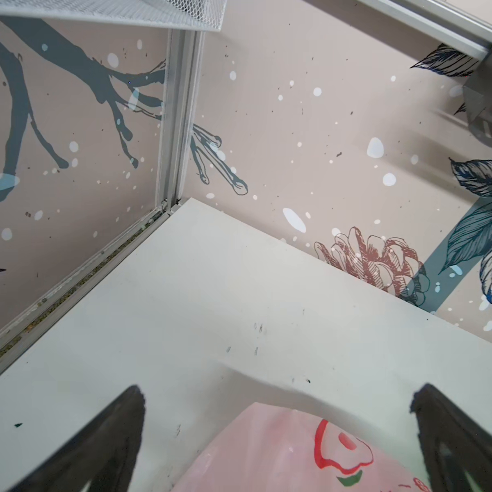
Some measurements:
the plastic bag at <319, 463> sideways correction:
right 0.037 metres
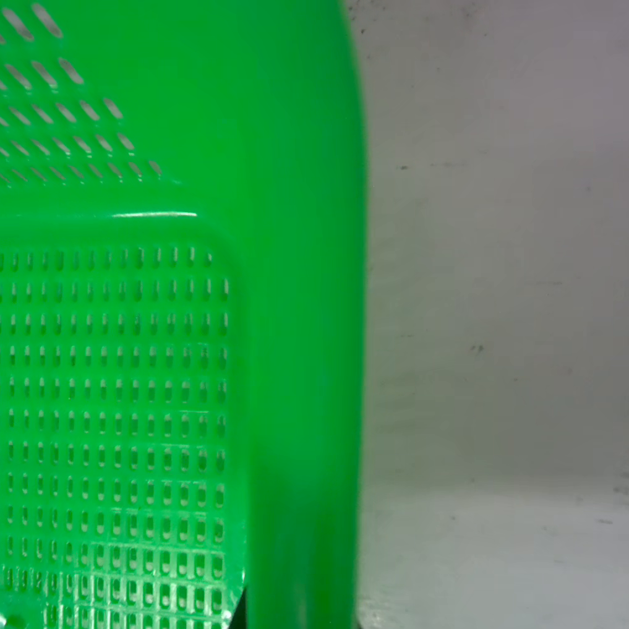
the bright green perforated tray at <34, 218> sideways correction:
left 0.098 metres
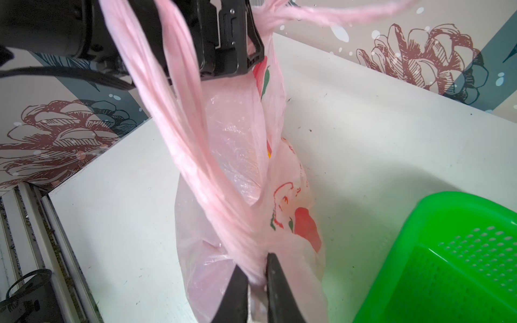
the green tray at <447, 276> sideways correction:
right 0.256 metres
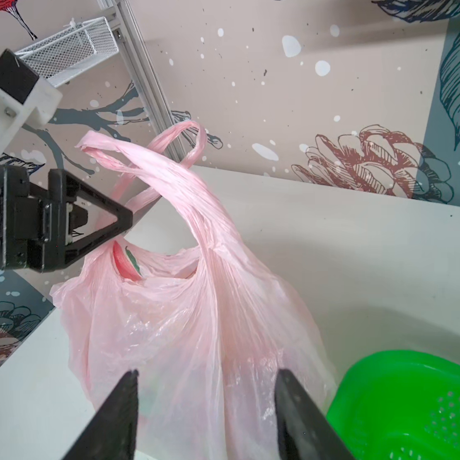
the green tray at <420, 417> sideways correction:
right 0.198 metres
